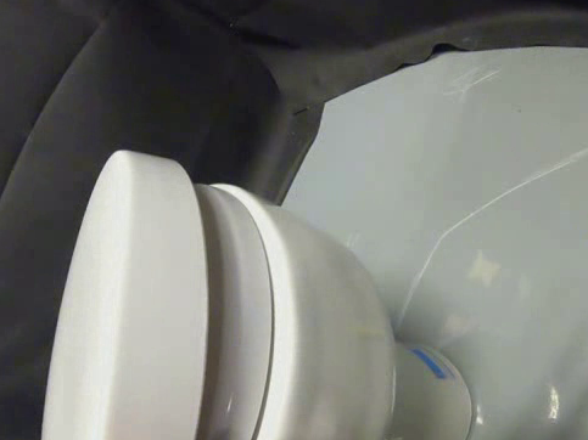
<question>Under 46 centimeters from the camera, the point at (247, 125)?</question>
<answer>No.</answer>
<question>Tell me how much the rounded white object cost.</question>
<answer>I can't tell what the rounded white object cost from a photo.</answer>
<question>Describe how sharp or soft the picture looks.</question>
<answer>The picture looks somewhat soft, with little fine detail.</answer>
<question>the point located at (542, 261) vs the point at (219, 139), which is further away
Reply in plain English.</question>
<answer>Ranking the point located at (542, 261) and the point at (219, 139) by depth, the farther comes out as the point at (219, 139).</answer>
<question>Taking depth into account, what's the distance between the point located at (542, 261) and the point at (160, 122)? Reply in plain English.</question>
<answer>A straight line from the point located at (542, 261) to the point at (160, 122) would be 65.8 centimeters long.</answer>
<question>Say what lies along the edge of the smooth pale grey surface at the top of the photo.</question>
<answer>Black material lies along the edge of the pale grey surface.</answer>
